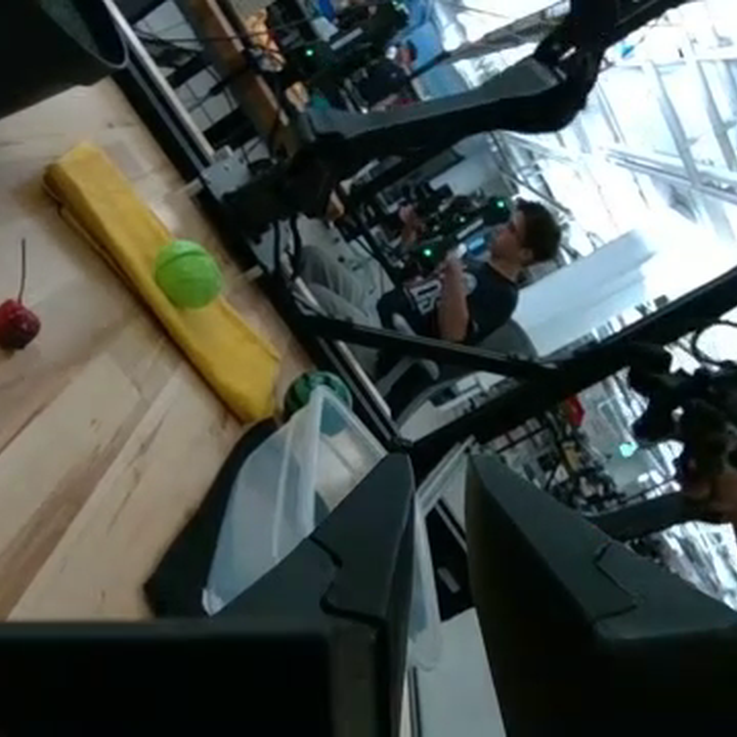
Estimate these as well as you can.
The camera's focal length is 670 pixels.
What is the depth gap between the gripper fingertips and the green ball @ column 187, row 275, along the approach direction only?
391 mm
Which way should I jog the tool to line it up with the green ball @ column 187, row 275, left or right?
left
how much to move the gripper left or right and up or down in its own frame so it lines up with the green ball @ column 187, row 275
162 mm left, then 43 mm down
